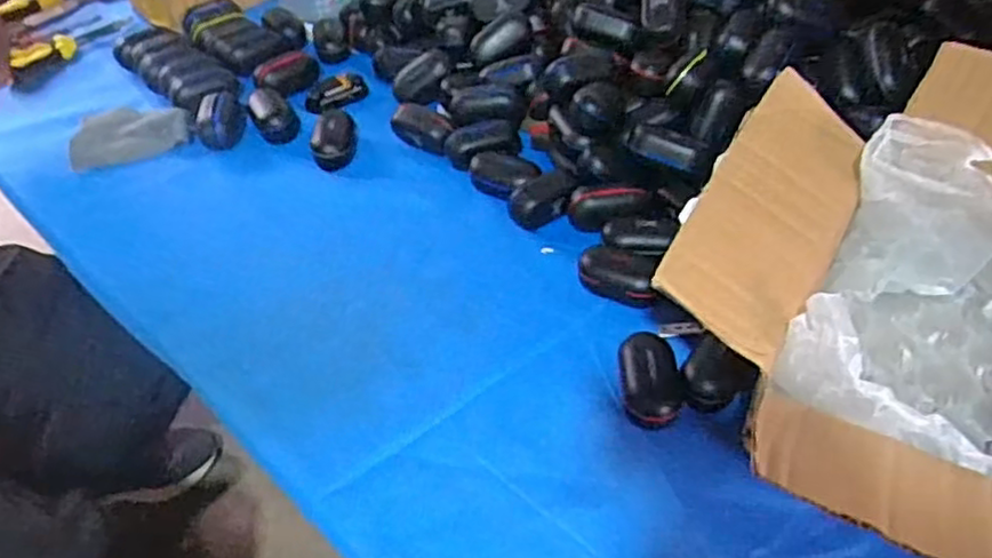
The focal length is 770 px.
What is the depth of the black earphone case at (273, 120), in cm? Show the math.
Edge pixels: (255, 89), (290, 141)
Actual size ≈ 6.1 cm
Size in the image = √((290 - 255)² + (141 - 89)²) = 63 px
Depth = focal length · actual size / size in the image = 770 · 6.1 / 63 = 74.6 cm
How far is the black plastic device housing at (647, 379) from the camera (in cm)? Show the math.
Edge pixels: (642, 331), (658, 428)
Actual size ≈ 6.5 cm
Size in the image = √((658 - 642)² + (428 - 331)²) = 98 px
Depth = focal length · actual size / size in the image = 770 · 6.5 / 98 = 51.1 cm
